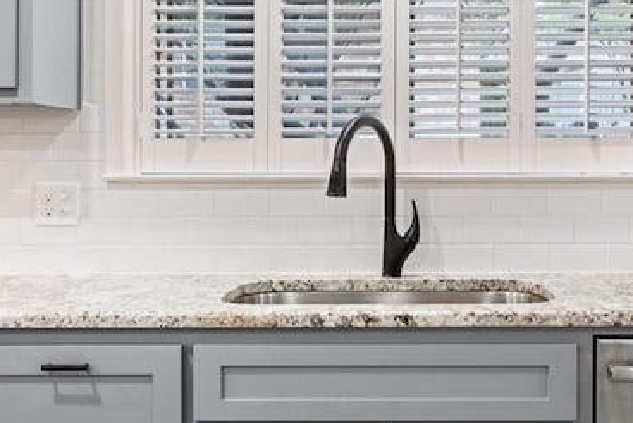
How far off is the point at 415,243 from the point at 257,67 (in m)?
0.68

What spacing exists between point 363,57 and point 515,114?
18.4 inches

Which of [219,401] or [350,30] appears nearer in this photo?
[219,401]

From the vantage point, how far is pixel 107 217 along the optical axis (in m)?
2.45

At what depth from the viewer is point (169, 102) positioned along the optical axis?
247 centimetres

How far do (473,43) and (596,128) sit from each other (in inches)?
16.9

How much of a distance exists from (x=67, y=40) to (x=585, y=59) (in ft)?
4.77

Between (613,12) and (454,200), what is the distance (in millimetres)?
709

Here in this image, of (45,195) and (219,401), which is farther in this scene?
(45,195)

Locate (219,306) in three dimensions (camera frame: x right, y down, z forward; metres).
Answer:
(-0.21, 0.21, 1.88)

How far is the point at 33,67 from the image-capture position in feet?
6.97

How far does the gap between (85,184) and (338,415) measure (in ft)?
3.57

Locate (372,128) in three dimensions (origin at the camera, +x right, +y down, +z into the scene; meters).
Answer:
(0.15, -0.23, 2.27)

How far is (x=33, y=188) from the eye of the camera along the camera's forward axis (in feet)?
8.06

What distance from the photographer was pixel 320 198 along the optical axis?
94.8 inches

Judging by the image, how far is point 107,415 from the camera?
1840 millimetres

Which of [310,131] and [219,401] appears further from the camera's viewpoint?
[310,131]

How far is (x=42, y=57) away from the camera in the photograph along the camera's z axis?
218 cm

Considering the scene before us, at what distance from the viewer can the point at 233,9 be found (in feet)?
7.93

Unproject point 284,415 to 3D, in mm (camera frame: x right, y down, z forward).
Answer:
(-65, 427, 1801)

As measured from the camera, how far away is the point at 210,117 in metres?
2.45
